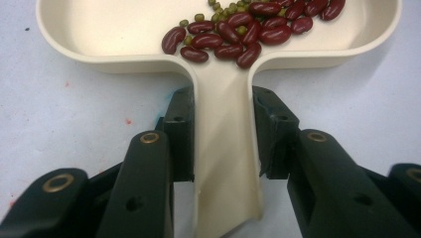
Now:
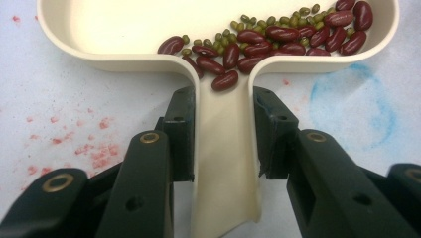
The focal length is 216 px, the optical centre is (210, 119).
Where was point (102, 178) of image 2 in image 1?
on the gripper
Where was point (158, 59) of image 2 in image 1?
moved
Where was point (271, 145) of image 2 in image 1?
on the gripper
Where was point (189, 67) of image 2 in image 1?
moved
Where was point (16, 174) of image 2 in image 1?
out of view
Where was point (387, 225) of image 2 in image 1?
on the gripper
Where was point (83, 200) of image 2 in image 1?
on the gripper
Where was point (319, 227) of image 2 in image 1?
on the gripper
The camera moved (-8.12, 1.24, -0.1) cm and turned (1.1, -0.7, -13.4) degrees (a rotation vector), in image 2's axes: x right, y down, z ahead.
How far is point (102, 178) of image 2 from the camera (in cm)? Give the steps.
In image 1: it moves with the camera, so can't triangulate
Depth by eye ≈ 5.3 cm
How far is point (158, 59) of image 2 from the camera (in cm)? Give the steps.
In image 1: it moved, so can't triangulate
Depth by eye ≈ 8.8 cm
